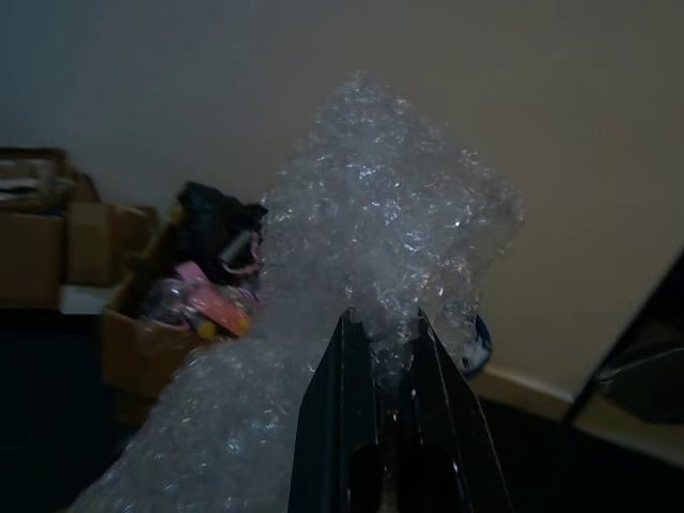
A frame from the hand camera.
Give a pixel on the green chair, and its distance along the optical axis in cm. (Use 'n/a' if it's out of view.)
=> n/a
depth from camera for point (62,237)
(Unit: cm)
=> roughly 105.0 cm
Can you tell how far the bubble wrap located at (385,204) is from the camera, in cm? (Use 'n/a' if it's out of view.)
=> roughly 11.1 cm
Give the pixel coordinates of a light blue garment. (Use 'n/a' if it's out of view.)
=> n/a
